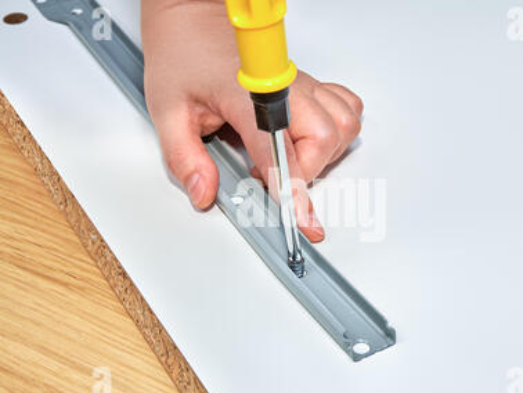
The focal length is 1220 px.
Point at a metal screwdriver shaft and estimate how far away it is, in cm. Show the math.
Position in the image: (287, 202)
Edges: (276, 132), (298, 276)
Apparent span = √((298 − 276)² + (276 − 132)²) = 146 px
Real span ≈ 7.0 cm
Depth = focal length × real span ÷ apparent span = 1220 × 7.0 ÷ 146 = 58.5 cm
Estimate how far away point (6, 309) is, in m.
0.590
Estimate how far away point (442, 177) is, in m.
0.653
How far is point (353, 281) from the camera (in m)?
0.603
